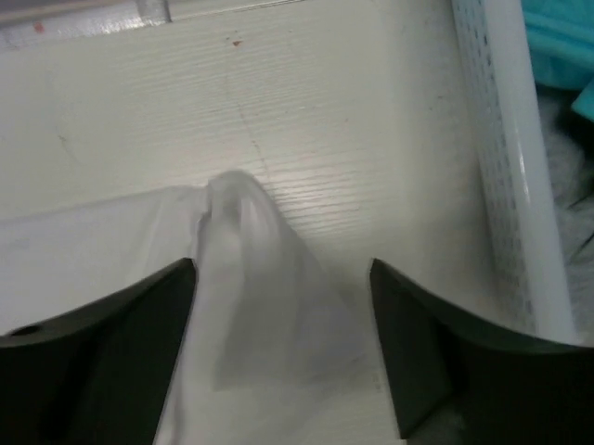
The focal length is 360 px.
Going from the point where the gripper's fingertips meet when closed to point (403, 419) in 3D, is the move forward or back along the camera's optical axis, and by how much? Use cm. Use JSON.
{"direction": "back", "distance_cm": 4.6}

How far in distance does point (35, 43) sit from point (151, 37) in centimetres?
7.9

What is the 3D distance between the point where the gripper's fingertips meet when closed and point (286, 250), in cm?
9.2

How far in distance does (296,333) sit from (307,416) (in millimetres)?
56

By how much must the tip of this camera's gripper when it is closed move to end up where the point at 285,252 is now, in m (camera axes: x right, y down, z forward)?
(-0.002, 0.000, 0.092)

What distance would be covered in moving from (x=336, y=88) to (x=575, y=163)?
150 millimetres

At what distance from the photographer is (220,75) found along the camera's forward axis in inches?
9.59

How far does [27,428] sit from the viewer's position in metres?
0.061

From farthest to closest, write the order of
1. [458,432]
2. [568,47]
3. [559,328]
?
[568,47] → [559,328] → [458,432]

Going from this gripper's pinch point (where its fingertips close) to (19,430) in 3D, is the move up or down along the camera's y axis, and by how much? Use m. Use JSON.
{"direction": "down", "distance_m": 0.017}

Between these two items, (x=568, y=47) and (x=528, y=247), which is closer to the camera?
(x=528, y=247)

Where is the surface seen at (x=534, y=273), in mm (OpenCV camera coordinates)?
(96, 18, 145)

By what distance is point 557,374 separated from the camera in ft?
0.151

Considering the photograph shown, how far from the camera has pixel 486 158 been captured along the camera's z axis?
0.208m

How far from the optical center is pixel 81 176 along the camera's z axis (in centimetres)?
24.2

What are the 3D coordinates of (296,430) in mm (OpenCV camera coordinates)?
(-1, 134, 238)

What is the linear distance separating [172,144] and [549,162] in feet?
0.761

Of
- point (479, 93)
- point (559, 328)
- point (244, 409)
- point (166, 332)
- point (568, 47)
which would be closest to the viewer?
point (166, 332)

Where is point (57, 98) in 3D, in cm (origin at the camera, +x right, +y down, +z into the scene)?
(-16.3, -8.8, 24.3)

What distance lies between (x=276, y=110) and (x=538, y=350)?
8.48 inches

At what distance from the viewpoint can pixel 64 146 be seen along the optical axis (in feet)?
0.795

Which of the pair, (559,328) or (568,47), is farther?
(568,47)

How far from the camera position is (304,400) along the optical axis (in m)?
0.239

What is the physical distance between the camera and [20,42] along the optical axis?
24.6 centimetres

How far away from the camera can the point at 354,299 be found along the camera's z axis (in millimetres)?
240

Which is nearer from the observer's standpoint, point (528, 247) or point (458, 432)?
point (458, 432)

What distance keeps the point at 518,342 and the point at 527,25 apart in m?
0.179
